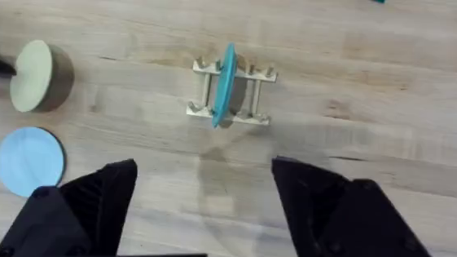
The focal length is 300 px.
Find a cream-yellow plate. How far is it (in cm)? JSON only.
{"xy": [31, 80], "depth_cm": 48.3}
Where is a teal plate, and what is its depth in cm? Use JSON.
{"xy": [225, 86], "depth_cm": 35.6}
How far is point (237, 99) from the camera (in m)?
0.463
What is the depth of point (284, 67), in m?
0.459
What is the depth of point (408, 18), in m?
0.444
